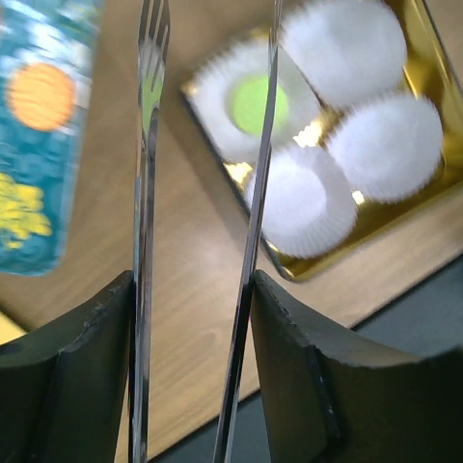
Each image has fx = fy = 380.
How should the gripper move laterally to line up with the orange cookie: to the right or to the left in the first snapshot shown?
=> left
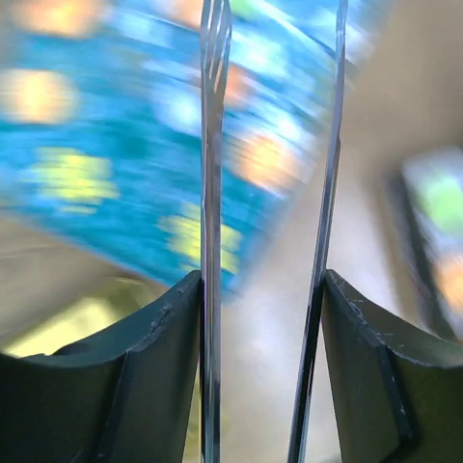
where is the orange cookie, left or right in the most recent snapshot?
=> left
